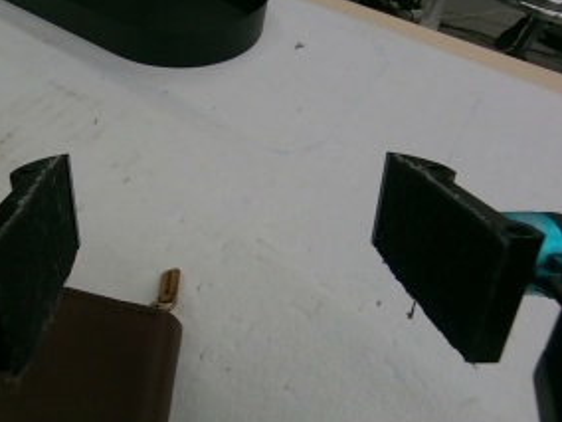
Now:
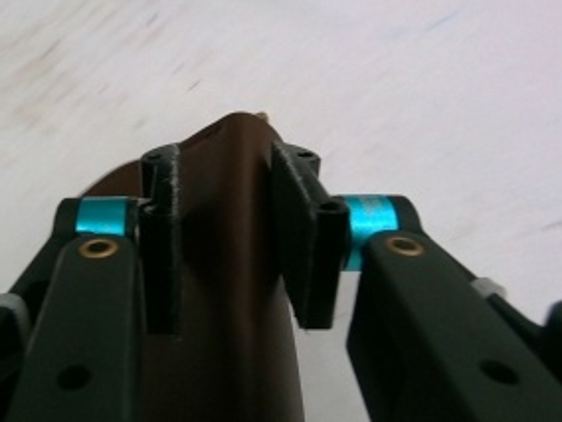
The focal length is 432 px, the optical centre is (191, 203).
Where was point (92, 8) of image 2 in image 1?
[44, 107]
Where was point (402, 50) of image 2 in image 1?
[285, 166]
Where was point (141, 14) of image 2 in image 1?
[86, 117]
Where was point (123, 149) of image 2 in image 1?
hidden
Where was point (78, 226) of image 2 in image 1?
on the gripper
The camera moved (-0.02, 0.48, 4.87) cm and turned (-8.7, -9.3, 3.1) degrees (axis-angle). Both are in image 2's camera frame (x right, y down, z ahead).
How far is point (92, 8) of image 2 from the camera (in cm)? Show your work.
In image 1: (44, 107)
Lens distortion: small
Corrected for the turn = (44, 107) rotated by (8.7, 9.3, -3.1) degrees = (107, 47)
Parallax in y = 47 - 8 = 39 px
Pixels from centre = 47 - 203 = -156 px
Depth = (focal length × move down - pixels from centre × move ahead) / parallax = (432 × 0.48 - (-156) × 4.87) / 39 = (207.36 - (-759.72)) / 39 = 967.08 / 39 = 24.8 cm
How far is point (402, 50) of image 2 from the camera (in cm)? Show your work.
In image 1: (285, 166)
Lens distortion: small
Corrected for the turn = (285, 166) rotated by (8.7, 9.3, -3.1) degrees = (361, 87)
Parallax in x = 361 - 402 = -41 px
Pixels from centre = 361 - 191 = 170 px
Depth = (focal length × move right - pixels from centre × move ahead) / parallax = (432 × (-0.02) - 170 × 4.87) / (-41) = (-8.64 - 827.9) / (-41) = -836.54 / (-41) = 20.4 cm
